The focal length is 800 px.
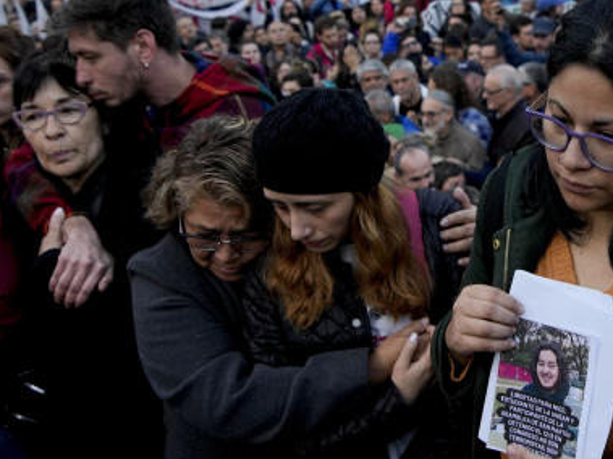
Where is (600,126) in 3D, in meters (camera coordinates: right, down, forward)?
(0.49, -0.17, 1.28)

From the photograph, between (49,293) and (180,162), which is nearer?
(180,162)

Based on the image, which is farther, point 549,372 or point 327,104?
point 327,104

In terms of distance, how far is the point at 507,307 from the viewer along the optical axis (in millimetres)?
1435

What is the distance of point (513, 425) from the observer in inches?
58.6

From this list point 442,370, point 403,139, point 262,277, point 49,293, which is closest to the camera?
point 442,370

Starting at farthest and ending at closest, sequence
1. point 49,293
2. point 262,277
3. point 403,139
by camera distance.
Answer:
point 403,139 → point 49,293 → point 262,277

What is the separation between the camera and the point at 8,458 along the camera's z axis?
291 centimetres

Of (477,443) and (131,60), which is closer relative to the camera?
(477,443)

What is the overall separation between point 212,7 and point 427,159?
3.76 metres

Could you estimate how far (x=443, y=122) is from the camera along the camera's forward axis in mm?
5460

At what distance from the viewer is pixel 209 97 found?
295 centimetres

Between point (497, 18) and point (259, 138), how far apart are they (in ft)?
29.5

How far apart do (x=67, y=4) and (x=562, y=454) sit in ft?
7.38

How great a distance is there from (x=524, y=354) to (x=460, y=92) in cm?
495

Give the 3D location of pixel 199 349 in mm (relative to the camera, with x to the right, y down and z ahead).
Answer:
(-247, 294, 2030)

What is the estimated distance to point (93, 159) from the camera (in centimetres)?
283

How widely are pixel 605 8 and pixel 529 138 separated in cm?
303

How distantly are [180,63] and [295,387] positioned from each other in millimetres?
1545

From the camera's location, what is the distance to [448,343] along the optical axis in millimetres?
1544

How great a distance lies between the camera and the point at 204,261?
208 cm

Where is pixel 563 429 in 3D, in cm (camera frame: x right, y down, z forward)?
(47, 37, 141)

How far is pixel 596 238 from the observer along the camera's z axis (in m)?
1.47
